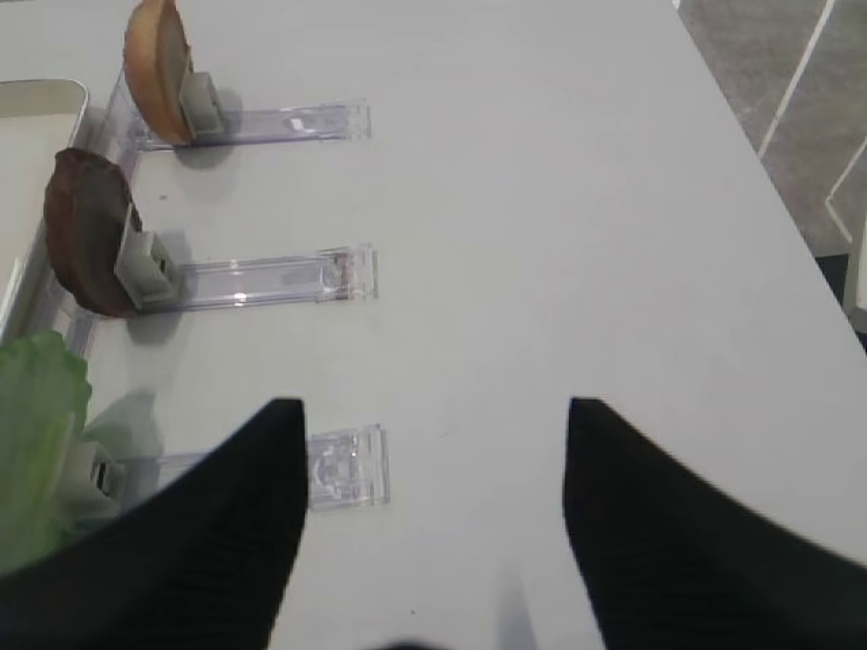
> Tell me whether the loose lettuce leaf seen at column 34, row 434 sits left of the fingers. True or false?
true
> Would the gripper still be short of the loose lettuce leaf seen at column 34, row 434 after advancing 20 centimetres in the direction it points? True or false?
false
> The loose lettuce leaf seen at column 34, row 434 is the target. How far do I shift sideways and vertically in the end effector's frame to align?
left: 16.6 centimetres, then down: 8.3 centimetres
